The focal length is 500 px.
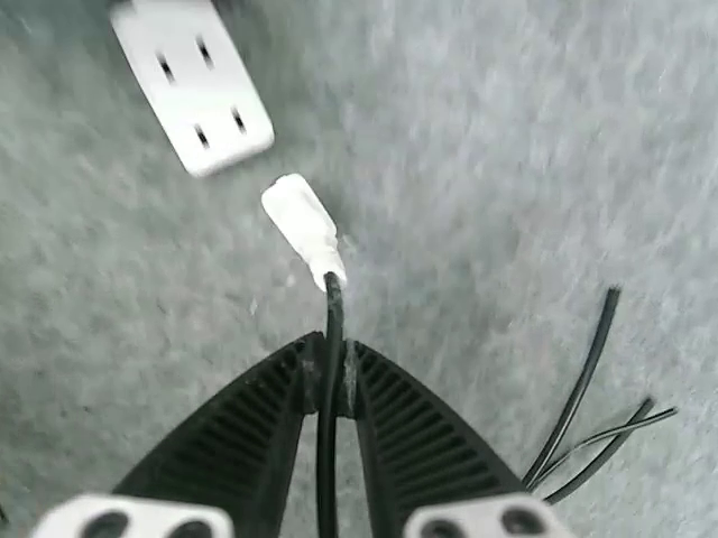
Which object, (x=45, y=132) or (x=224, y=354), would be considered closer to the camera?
(x=45, y=132)

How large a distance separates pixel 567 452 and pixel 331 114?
8.31 inches

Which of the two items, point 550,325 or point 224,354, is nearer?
point 224,354

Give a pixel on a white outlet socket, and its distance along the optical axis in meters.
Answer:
(193, 94), 0.150 meters

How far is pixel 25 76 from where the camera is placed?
0.505 ft

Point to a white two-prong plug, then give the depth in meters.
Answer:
(303, 229), 0.159 meters

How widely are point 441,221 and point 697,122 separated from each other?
0.133 m

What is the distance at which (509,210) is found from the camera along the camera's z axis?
8.53 inches

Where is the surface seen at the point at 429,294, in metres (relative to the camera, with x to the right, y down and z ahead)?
(0.026, 0.011, 0.217)

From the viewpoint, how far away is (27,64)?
153 millimetres

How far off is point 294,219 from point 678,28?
18.7cm

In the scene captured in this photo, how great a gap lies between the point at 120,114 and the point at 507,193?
14.9 centimetres

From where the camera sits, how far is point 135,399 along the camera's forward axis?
0.630ft

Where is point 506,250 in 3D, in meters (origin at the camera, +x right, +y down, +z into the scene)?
(0.060, -0.008, 0.222)

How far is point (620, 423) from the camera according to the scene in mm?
275

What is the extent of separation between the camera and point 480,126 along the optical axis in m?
0.202

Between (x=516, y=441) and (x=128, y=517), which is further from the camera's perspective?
(x=516, y=441)

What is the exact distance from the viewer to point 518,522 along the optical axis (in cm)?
7.0

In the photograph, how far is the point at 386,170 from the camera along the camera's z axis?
19.6cm
